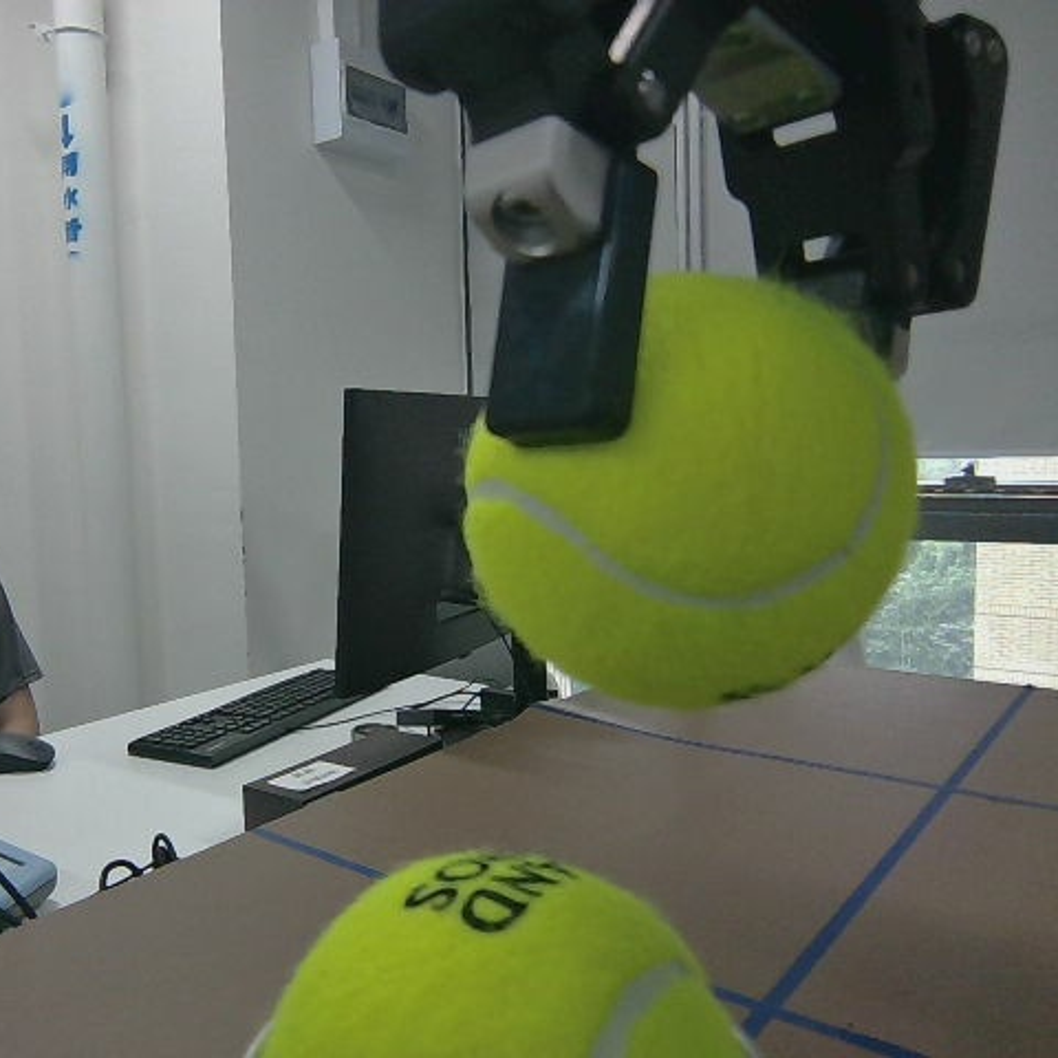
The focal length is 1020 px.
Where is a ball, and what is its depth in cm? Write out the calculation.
Pixel: (688, 560)
Edges: (529, 644), (874, 355)
Span in the image = sqrt((874 - 529)^2 + (644 - 355)^2) = 450 px
Physical span ≈ 7.5 cm
Depth = focal length * physical span / span in the image = 1020 * 7.5 / 450 = 17.0 cm
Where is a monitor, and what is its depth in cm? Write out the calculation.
Pixel: (415, 616)
Edges: (439, 664), (448, 395)
Span in the image = sqrt((448 - 439)^2 + (664 - 395)^2) = 269 px
Physical span ≈ 31.4 cm
Depth = focal length * physical span / span in the image = 1020 * 31.4 / 269 = 119.1 cm
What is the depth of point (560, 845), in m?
0.742
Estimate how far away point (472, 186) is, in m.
0.155
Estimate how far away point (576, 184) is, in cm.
14.8
